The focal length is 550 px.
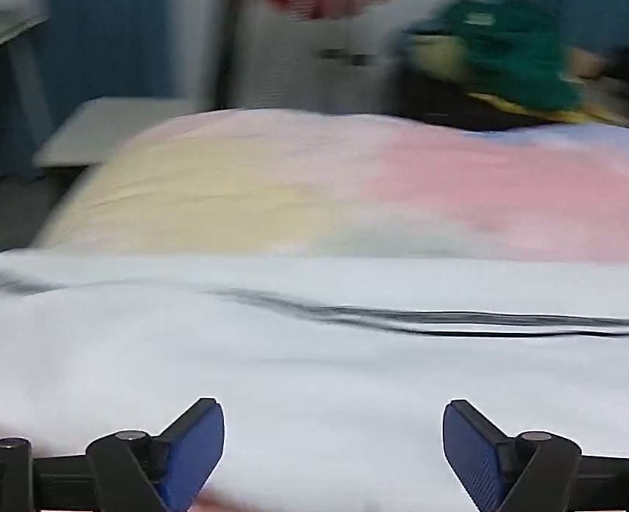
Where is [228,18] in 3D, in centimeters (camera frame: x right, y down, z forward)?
(-18.0, -49.3, 106.6)

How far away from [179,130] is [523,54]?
114.5cm

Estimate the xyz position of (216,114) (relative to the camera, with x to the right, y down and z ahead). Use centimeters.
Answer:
(-12.9, -18.5, 70.2)

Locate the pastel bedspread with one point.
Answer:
(404, 192)

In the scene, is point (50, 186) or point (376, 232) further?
point (50, 186)

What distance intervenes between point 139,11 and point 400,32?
0.893 meters

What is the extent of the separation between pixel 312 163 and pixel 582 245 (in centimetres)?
32.4

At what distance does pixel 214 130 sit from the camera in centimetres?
67.4

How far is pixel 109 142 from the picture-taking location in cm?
128.4

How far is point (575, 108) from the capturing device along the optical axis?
135.1 centimetres

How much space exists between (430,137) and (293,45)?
111.6 cm

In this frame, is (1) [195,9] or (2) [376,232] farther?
(1) [195,9]

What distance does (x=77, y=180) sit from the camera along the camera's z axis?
1.233 metres

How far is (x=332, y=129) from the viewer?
70.3 cm

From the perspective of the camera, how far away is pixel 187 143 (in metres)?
0.647

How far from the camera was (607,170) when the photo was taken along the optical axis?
2.250 feet

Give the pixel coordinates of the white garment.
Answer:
(367,355)

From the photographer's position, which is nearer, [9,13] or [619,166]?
[619,166]

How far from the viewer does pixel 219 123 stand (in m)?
0.689
